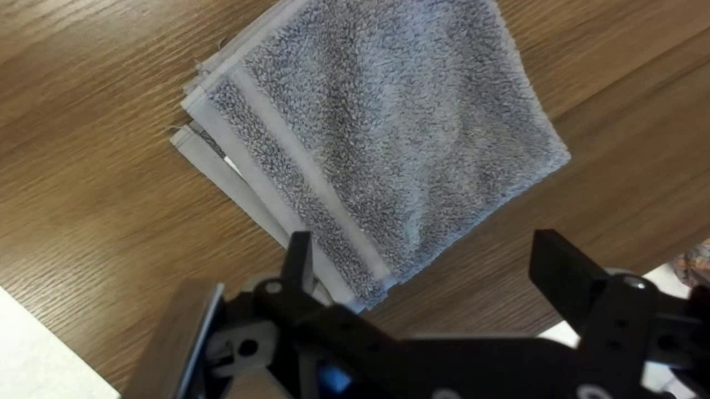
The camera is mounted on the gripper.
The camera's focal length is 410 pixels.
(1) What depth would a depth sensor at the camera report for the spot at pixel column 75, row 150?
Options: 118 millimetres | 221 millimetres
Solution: 221 millimetres
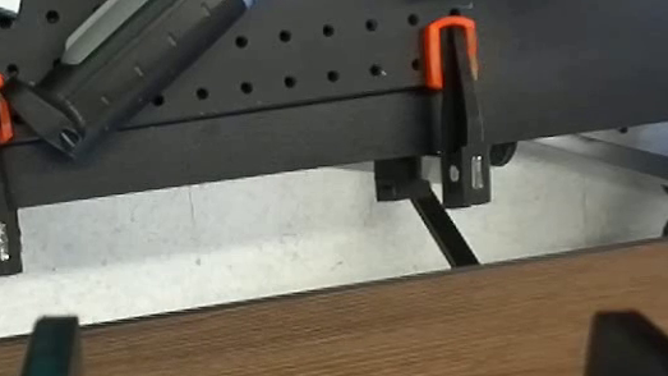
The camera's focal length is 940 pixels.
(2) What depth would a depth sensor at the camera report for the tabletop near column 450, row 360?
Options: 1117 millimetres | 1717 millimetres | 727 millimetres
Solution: 727 millimetres
